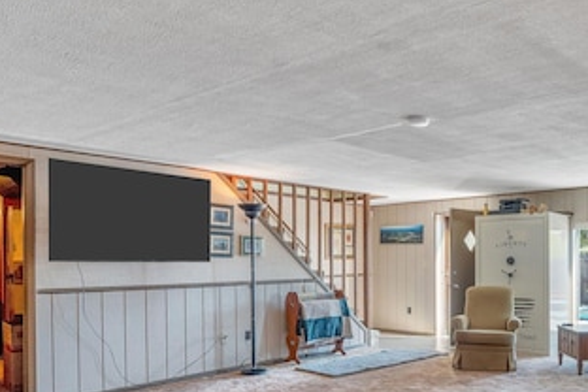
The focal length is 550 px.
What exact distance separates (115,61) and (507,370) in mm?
4823

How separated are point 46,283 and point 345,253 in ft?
14.2

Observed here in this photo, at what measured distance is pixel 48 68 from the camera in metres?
3.39

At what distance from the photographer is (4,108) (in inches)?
167

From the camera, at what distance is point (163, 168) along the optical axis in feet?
21.2

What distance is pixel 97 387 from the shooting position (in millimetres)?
5585

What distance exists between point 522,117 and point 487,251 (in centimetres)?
395

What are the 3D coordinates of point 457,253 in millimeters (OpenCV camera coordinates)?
(2467, 861, 7977)

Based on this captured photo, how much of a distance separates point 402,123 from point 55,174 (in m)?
3.30

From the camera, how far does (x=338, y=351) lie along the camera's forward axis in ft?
24.0

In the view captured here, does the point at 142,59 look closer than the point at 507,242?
Yes

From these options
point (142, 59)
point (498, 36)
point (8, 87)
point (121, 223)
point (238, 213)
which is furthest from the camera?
point (238, 213)

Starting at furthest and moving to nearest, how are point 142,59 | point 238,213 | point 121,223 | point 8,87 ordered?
point 238,213 > point 121,223 > point 8,87 > point 142,59

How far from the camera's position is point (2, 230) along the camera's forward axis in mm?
7209

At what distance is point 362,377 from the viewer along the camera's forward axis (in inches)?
225

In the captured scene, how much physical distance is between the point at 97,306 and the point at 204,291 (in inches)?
47.1

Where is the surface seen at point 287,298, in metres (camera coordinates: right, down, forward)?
(-0.05, 1.31, 7.00)

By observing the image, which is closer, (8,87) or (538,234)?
(8,87)

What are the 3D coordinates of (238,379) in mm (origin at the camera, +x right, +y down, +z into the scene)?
(-582, 2015, 6026)

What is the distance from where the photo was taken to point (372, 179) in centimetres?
708

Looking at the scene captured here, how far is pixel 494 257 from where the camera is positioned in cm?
732

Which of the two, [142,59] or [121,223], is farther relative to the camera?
[121,223]

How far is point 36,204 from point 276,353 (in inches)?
124
